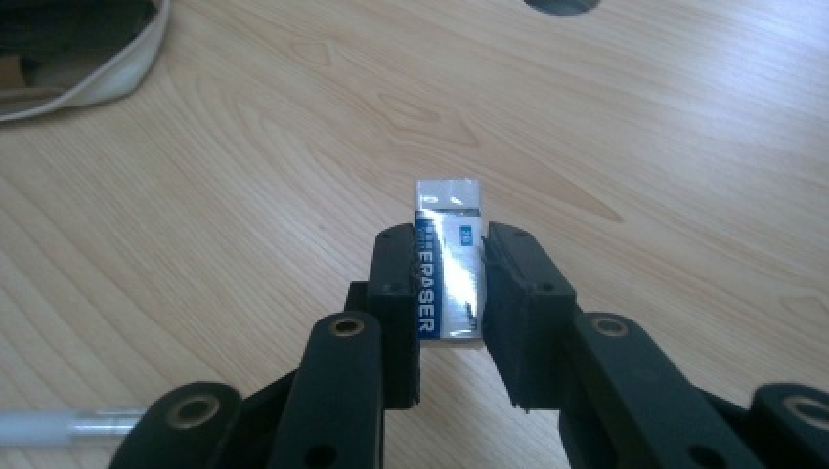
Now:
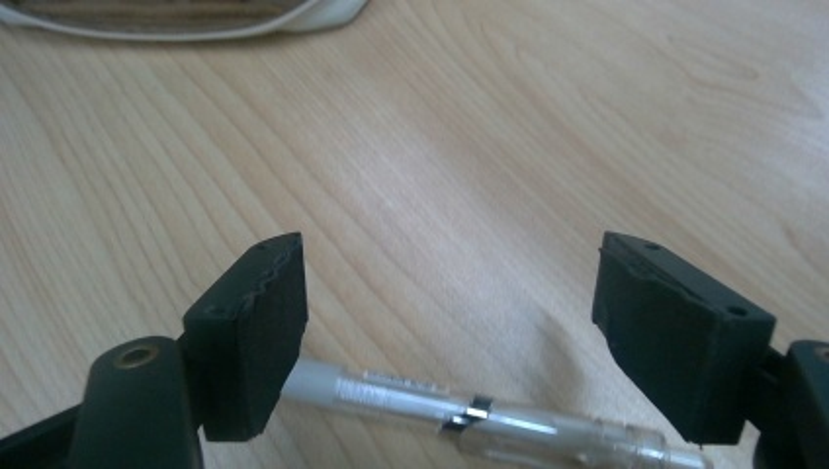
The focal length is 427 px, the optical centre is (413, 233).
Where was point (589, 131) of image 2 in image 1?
[310, 179]
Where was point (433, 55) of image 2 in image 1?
[191, 131]
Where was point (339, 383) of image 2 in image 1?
[75, 425]
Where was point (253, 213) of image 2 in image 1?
[23, 295]
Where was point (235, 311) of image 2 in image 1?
on the gripper
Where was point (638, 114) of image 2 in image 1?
[349, 159]
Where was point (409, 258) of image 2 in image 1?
[158, 307]
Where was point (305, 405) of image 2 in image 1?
[58, 449]
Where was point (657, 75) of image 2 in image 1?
[367, 126]
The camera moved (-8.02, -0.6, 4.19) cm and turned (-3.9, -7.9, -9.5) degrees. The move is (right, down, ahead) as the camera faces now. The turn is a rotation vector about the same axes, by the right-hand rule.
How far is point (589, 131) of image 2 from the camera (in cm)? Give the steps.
Match in image 1: (310, 179)
Lens distortion: small
With the camera's turn undone = (310, 179) rotated by (3.9, 7.9, 9.5) degrees = (382, 139)
Parallax in x = 382 - 589 = -207 px
Pixels from centre = 382 - 413 = -31 px
Depth = (focal length × move right - pixels from centre × move ahead) / parallax = (427 × (-8.02) - (-31) × 4.19) / (-207) = (-3424.54 - (-129.89)) / (-207) = -3294.65 / (-207) = 15.9 cm
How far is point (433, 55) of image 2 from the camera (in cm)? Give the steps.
Match in image 1: (191, 131)
Lens distortion: small
With the camera's turn undone = (191, 131) rotated by (3.9, 7.9, 9.5) degrees = (278, 77)
Parallax in x = 278 - 433 = -155 px
Pixels from centre = 278 - 413 = -135 px
Depth = (focal length × move right - pixels from centre × move ahead) / parallax = (427 × (-8.02) - (-135) × 4.19) / (-155) = (-3424.54 - (-565.65)) / (-155) = -2858.89 / (-155) = 18.4 cm
